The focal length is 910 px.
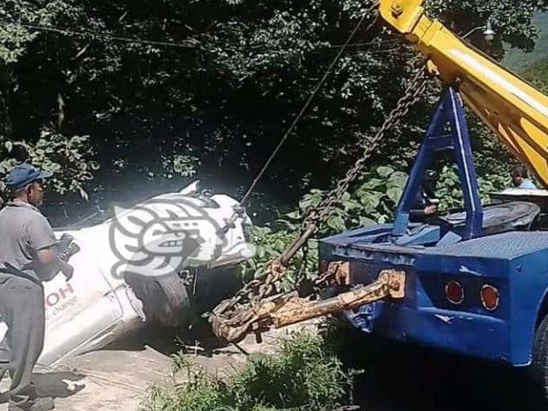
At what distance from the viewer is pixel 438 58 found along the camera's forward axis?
19.0ft

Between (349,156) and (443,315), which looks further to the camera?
(349,156)

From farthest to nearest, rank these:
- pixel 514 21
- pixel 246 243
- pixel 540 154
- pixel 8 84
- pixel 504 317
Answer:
pixel 514 21, pixel 8 84, pixel 246 243, pixel 540 154, pixel 504 317

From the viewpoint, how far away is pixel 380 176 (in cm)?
1015

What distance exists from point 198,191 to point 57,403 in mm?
3879

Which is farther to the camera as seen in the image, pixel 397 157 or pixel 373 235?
pixel 397 157

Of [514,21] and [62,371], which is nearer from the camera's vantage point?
[62,371]

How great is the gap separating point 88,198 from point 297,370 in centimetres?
956

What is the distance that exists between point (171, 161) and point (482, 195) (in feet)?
27.6

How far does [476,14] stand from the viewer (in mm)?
16467

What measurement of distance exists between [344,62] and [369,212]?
306 inches

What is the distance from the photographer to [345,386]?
6.24m

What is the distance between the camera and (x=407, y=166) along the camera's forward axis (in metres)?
13.2

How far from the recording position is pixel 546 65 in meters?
31.2

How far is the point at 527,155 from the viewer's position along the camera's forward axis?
5933mm

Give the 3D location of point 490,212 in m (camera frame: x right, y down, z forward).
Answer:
(1.42, 0.04, 6.01)

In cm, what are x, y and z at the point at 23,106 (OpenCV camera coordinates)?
(-407, -161, 1474)

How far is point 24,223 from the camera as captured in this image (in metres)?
5.64

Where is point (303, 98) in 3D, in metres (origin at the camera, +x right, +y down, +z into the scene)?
(0.58, -2.08, 17.67)

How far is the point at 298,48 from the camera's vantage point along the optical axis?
51.3 ft

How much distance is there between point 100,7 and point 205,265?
8227mm

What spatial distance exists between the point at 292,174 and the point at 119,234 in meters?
11.2

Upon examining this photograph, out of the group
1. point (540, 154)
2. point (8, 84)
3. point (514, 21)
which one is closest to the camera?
point (540, 154)
